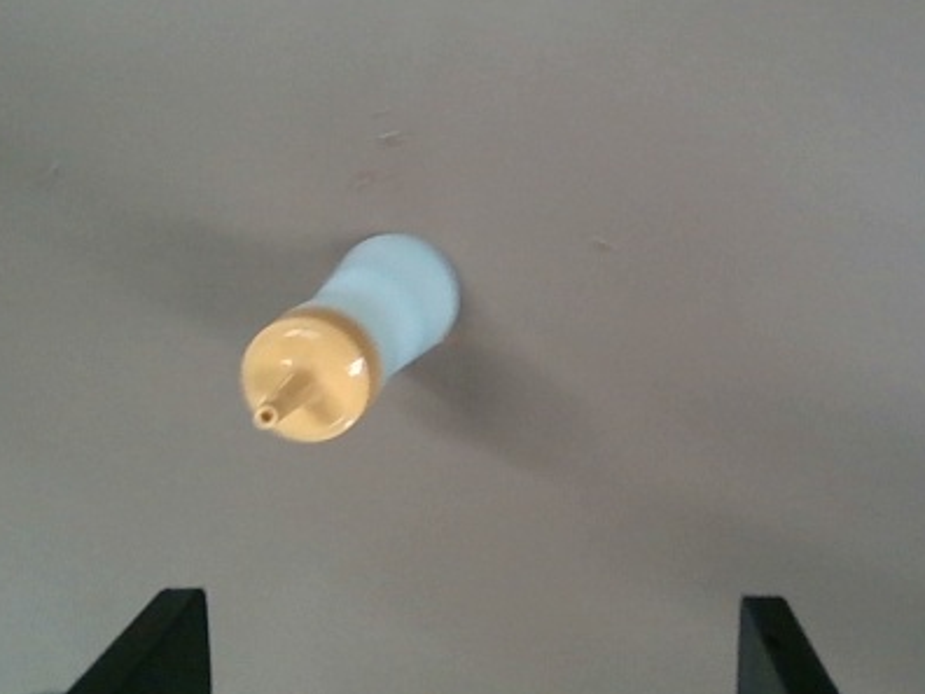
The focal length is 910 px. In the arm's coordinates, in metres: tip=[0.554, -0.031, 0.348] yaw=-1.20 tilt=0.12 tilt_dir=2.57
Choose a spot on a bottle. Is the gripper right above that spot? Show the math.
Bottle: pixel (314, 372)
Spot straight below the gripper: (573, 276)
Error right in the picture: about -0.096 m
Error up in the picture: about -0.011 m
Picture right, in the arm's axes = (cos(yaw), sin(yaw)) = (cos(-1.20), sin(-1.20)) = (0.362, -0.932)
Picture up, in the arm's axes = (-sin(yaw), cos(yaw)) = (0.932, 0.362)
Move = error right * picture right + error up * picture up = -0.096 * (0.362, -0.932) + (-0.011) * (0.932, 0.362) = (-0.045, 0.085) m
New position = tip + move = (0.554, -0.031) + (-0.045, 0.085) = (0.509, 0.054) m
Length of the move = sqrt((-0.045)^2 + 0.085^2) = 0.096 m
Lined up (within 0.02 m)? 0.096 >= 0.02, so no
